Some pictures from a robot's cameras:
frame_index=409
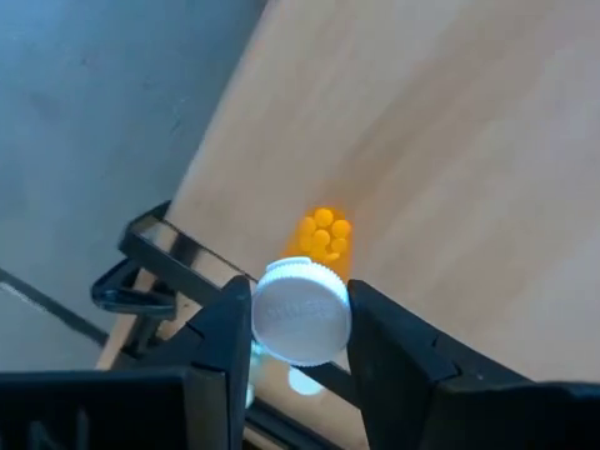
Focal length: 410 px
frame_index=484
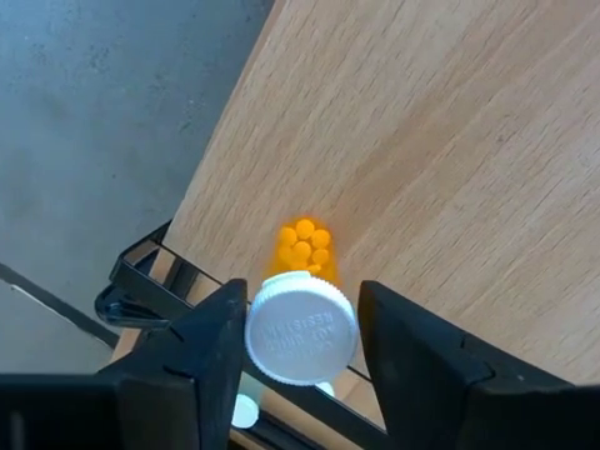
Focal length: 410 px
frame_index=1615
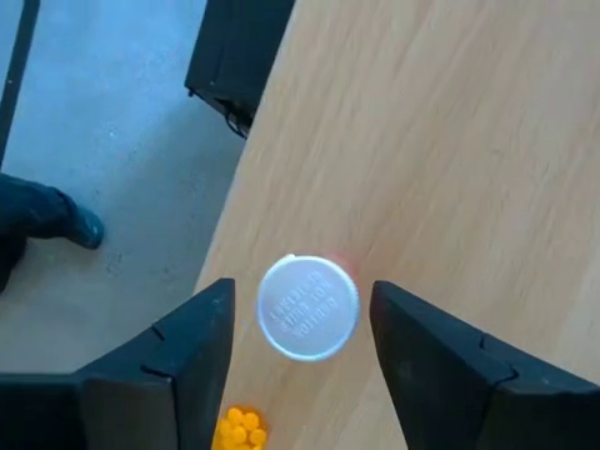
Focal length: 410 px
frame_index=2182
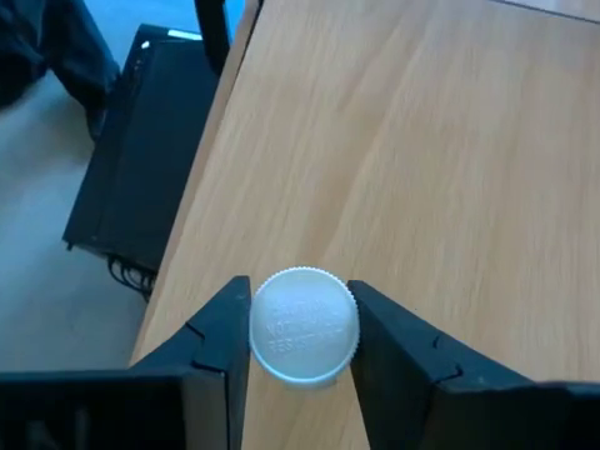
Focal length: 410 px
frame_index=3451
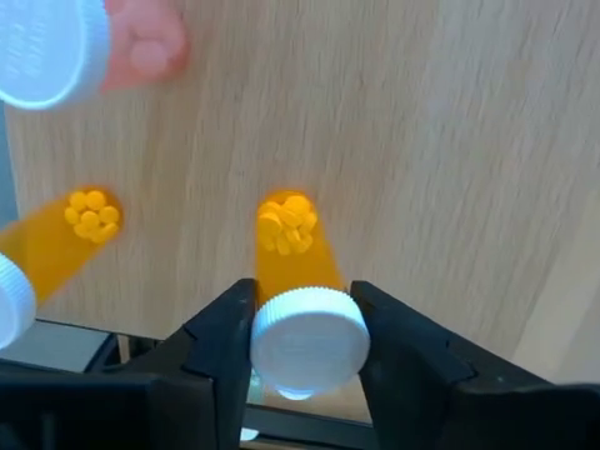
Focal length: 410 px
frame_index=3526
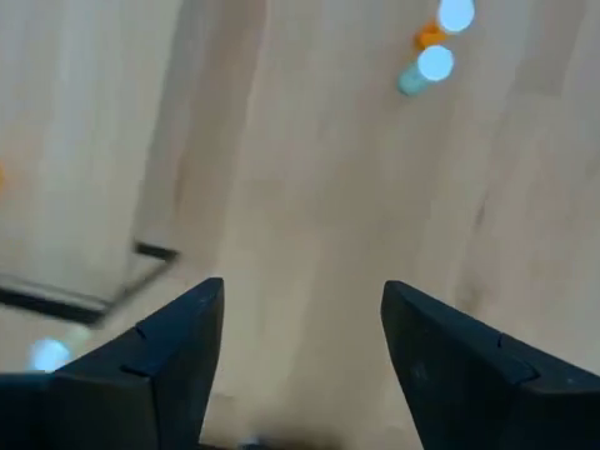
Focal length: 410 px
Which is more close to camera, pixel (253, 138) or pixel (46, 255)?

Pixel (46, 255)

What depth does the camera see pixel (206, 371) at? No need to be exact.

3 inches

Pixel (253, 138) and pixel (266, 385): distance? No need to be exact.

10 inches

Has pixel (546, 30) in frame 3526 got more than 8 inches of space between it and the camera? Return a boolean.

True

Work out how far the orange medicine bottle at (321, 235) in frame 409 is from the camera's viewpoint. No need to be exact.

6 inches

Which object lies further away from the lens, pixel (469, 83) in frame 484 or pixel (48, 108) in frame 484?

Pixel (48, 108) in frame 484

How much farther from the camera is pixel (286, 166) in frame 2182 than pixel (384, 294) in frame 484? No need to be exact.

3 inches

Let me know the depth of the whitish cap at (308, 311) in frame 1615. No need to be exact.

4 inches

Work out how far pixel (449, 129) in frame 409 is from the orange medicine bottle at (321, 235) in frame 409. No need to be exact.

2 inches

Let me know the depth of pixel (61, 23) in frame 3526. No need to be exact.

9 inches

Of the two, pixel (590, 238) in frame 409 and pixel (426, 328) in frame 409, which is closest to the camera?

Pixel (426, 328) in frame 409

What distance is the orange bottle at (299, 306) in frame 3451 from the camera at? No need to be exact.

3 inches

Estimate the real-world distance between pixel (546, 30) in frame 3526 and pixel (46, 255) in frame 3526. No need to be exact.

18 inches

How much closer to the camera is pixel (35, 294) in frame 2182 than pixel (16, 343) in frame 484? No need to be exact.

18 inches

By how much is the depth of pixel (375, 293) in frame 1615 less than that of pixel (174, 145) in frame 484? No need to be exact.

38 inches

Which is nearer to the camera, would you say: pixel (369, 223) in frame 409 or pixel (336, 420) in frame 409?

Pixel (369, 223) in frame 409

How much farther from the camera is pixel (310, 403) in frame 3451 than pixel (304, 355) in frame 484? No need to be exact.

11 inches

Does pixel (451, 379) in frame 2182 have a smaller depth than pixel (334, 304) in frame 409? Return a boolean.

True

